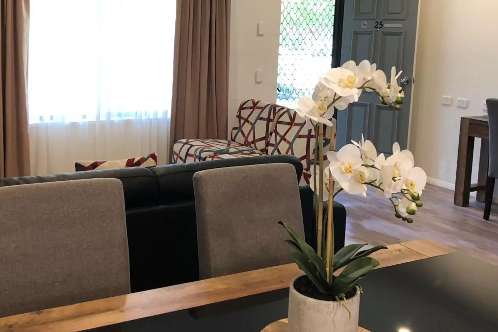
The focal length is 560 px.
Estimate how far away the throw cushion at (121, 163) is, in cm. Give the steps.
Endpoints: (75, 168), (157, 158)
Actual span ≈ 39.9 cm
Apparent span = sqrt((157 - 75)^2 + (168 - 158)^2) = 83 px
Distance = focal length * actual span / apparent span = 560 * 39.9 / 83 = 269.2 cm
